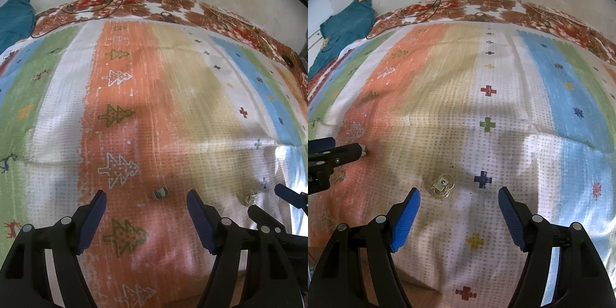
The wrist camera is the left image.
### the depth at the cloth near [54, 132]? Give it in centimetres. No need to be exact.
Roughly 14 centimetres

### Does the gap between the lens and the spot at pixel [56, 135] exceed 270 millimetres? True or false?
False

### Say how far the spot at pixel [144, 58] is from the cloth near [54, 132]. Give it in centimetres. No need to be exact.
Roughly 18 centimetres

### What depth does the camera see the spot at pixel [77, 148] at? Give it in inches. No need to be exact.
Roughly 5 inches

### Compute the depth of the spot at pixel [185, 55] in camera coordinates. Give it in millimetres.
Roughly 226 millimetres

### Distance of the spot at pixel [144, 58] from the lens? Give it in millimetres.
Roughly 204 millimetres

